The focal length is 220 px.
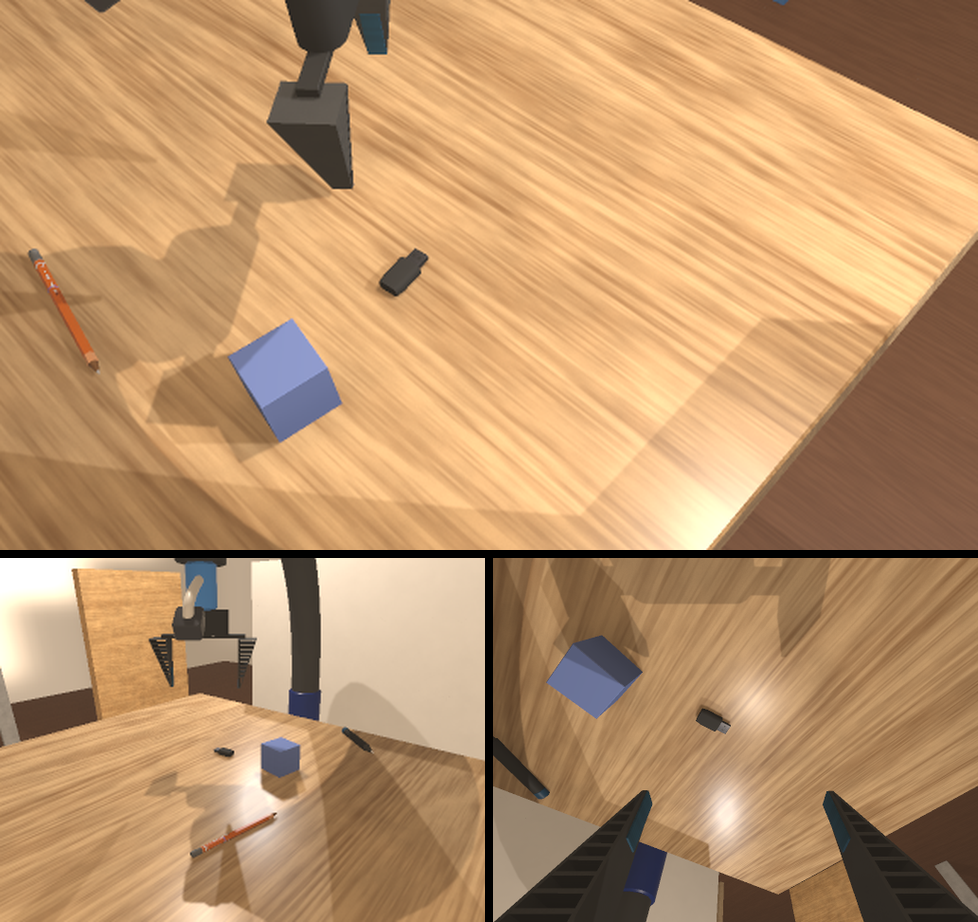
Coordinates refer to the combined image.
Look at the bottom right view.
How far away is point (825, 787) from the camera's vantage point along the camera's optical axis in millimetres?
313

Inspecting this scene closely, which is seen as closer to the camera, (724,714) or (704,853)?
(724,714)

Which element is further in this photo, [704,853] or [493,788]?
[493,788]

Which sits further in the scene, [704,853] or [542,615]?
[704,853]

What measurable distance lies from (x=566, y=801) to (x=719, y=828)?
23.2 centimetres

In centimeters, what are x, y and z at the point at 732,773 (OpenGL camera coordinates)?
(-0.3, -4.5, -29.8)

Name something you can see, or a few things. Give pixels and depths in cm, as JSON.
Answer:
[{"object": "cube", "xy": [593, 675], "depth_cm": 18.0}, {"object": "USB stick", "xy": [712, 721], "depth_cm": 24.4}, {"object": "marker", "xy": [519, 769], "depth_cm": 27.6}]

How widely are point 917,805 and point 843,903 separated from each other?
6.952 feet

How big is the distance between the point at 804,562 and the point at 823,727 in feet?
0.53

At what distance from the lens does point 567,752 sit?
0.28 metres

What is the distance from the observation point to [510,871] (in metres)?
0.44

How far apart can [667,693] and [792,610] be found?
145 millimetres

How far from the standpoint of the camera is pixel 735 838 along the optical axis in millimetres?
376

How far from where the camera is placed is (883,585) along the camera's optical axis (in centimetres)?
18.7

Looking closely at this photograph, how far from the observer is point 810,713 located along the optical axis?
25.1 centimetres

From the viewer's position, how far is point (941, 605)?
19.5cm

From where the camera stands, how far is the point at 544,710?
0.24 metres

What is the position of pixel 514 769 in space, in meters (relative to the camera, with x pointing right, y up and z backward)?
(-0.273, -0.036, -0.273)
